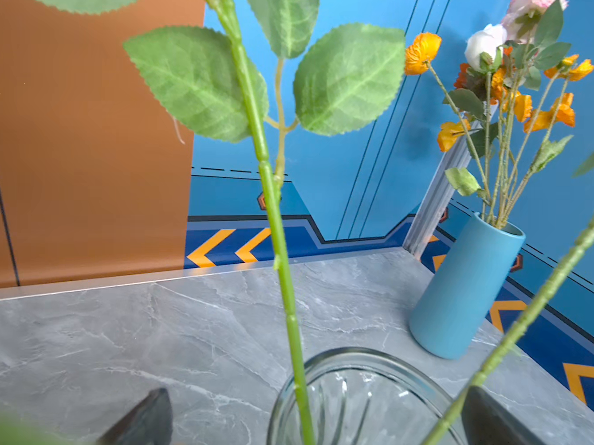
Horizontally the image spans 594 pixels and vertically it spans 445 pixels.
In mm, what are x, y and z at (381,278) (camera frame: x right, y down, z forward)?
(183, 112, 621)

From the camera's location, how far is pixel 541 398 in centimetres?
44.3

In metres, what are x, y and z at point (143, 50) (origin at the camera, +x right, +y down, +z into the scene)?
(-0.050, -0.053, 0.105)

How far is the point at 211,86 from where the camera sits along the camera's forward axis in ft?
0.351

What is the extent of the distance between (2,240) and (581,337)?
3.002ft

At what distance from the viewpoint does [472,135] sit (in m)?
0.496

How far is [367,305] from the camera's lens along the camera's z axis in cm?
53.4

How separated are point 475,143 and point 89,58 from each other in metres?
0.541

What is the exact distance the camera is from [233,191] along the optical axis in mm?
501

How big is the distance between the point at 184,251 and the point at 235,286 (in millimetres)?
103

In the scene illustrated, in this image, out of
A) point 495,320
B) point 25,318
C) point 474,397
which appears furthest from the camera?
point 495,320

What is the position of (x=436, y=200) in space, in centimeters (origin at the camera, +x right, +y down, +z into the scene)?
(36.0, -5.3, 74.2)

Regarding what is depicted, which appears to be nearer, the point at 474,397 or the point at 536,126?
the point at 474,397

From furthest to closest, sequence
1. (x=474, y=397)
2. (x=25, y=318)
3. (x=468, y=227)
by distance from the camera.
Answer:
(x=468, y=227) → (x=25, y=318) → (x=474, y=397)

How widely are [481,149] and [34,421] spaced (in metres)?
0.633

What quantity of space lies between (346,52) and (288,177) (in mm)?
435

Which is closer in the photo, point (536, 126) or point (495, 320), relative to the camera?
point (536, 126)

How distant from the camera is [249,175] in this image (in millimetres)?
501

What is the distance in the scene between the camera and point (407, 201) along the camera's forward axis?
0.735 meters

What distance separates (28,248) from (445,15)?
0.723 m

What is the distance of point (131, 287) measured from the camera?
1.438ft

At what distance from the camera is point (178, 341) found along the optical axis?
0.383 m

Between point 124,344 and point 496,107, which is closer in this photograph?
point 124,344
